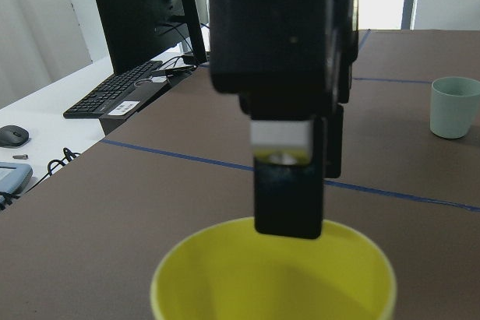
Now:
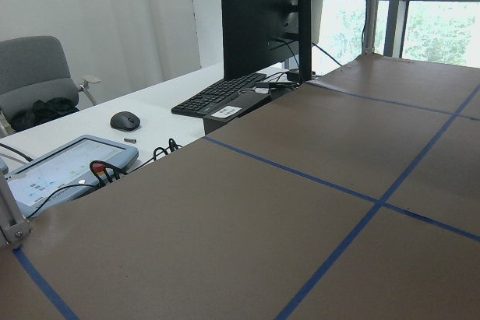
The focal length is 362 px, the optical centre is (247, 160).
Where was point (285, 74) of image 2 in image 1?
[181, 58]
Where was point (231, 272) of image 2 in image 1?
[150, 278]
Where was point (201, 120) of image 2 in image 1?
[97, 121]
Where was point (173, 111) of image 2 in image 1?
[66, 116]
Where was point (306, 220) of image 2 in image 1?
[218, 207]
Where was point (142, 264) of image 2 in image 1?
[52, 293]
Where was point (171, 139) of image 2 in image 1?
[65, 149]
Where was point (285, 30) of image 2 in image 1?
[171, 14]
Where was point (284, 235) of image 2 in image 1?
[199, 227]
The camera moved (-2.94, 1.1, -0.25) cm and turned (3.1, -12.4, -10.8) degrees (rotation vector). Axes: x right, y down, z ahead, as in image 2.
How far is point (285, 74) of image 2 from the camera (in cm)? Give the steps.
In image 1: (181, 58)
Lens distortion: small
Without the rotation = (181, 58) rotated by (-3.1, 12.4, 10.8) degrees = (278, 77)
Disparity in x = 278 - 285 = -7 px, too small to triangulate
Depth by eye: about 136.8 cm
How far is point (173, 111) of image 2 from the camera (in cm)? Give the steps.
In image 1: (66, 116)
Lens distortion: small
Without the rotation = (66, 116) rotated by (-3.1, 12.4, 10.8) degrees = (165, 115)
Disparity in x = 165 - 173 = -8 px, too small to triangulate
Depth by eye: about 117.6 cm
